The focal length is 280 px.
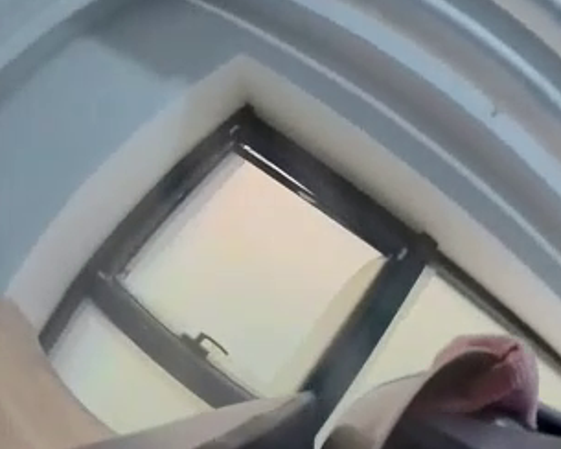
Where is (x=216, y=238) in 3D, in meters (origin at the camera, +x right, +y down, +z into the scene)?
(-0.239, 0.049, 1.037)

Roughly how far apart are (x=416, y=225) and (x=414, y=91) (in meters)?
0.48

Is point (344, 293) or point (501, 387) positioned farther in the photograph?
point (344, 293)

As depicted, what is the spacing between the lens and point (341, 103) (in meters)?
0.85

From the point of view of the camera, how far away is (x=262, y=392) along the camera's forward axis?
84.8cm

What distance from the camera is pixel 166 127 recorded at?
874 millimetres

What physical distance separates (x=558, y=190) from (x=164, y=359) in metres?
1.40

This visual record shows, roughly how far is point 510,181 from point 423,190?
332 mm

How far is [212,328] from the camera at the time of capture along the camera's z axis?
0.93m

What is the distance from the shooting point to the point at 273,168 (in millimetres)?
1078

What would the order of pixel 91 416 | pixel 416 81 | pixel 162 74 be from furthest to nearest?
pixel 162 74, pixel 416 81, pixel 91 416

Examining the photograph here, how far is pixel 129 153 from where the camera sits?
31.98 inches

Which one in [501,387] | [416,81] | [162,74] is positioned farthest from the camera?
[162,74]

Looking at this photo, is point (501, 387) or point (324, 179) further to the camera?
point (324, 179)

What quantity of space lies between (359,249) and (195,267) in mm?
607

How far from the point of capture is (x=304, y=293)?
3.154ft

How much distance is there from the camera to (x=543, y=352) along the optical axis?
0.80 metres

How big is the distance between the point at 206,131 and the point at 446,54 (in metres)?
0.85

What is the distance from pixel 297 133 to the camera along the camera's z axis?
1072mm

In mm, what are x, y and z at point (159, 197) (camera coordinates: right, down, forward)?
(-445, -103, 1016)

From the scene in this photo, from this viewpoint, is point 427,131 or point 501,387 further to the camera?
point 427,131

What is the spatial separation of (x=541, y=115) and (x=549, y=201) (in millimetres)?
341

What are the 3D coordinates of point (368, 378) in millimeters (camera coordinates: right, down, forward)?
(295, 535, 837)
